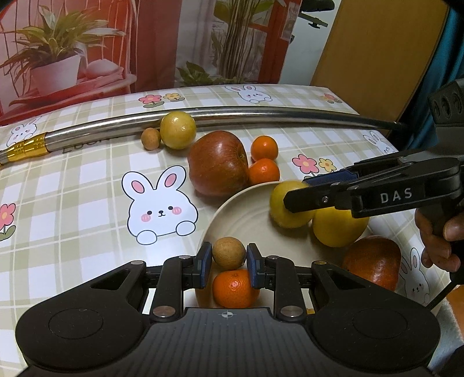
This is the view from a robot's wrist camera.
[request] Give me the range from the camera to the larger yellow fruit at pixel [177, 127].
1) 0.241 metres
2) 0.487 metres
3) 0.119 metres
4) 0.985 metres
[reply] 1
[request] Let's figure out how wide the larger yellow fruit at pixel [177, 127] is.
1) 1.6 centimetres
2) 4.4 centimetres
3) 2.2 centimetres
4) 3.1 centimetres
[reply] 2
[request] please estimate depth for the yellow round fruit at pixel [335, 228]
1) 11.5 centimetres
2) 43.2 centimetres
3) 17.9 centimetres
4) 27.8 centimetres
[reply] 3
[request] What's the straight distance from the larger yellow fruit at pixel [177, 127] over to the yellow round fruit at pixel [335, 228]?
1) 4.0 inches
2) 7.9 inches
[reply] 2
